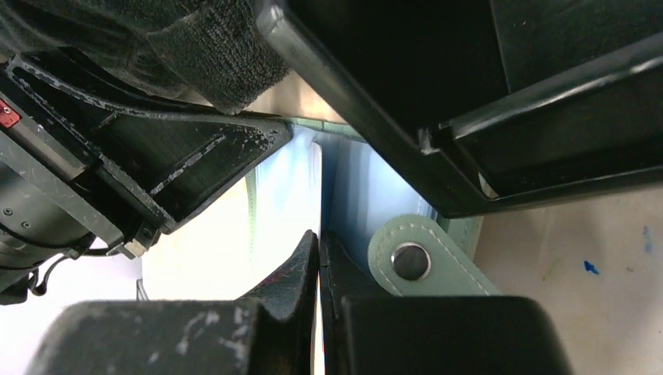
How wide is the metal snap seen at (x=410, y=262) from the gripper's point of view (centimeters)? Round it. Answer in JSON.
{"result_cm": 1}
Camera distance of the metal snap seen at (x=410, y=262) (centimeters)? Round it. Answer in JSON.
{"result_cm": 10}
